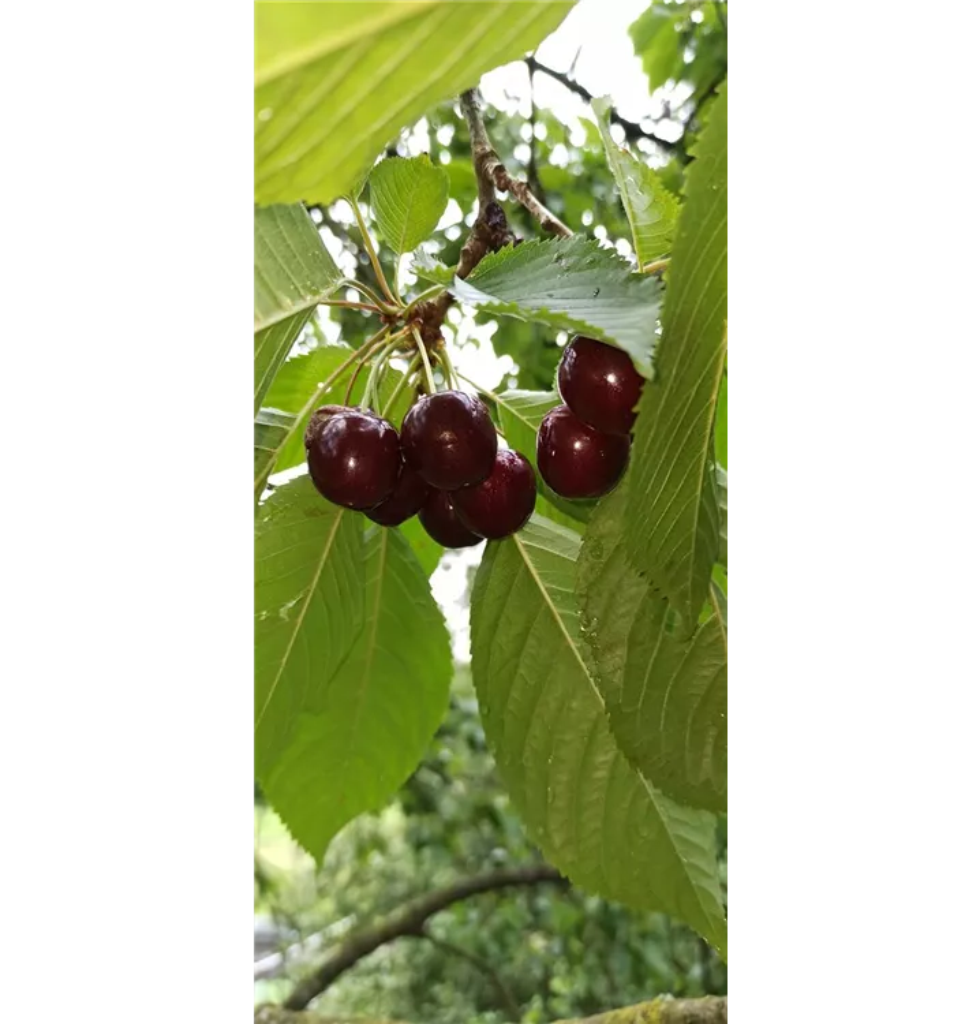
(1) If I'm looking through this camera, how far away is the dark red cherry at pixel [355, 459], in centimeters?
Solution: 38.5 cm
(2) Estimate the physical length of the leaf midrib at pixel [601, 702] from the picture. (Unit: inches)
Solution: 4.9 in
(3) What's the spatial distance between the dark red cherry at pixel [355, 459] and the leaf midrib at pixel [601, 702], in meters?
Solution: 0.113 m
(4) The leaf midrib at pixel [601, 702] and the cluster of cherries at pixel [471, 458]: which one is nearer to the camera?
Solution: the cluster of cherries
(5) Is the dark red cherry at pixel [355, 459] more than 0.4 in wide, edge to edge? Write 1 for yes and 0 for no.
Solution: 1
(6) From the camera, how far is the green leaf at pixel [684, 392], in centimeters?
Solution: 33.1 cm
